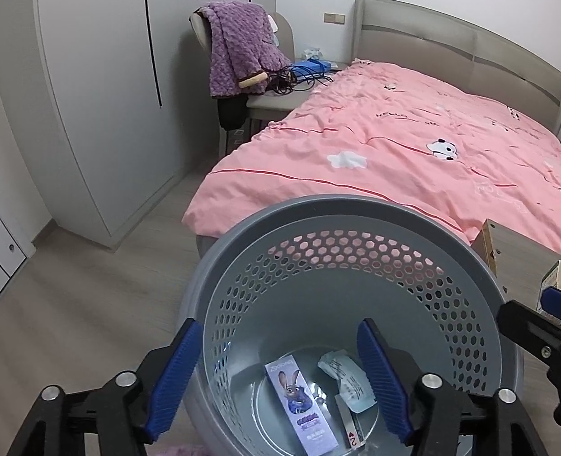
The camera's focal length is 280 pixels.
Give a pixel on the basket, and its distance along the optical axis in centimeters. (337, 218), 26.7 cm
From the point at (247, 307), how far is the point at (446, 334), in centimeters? 20.9 cm.
Which would the camera see as farther away: the point at (298, 338) or the point at (138, 353)? The point at (138, 353).
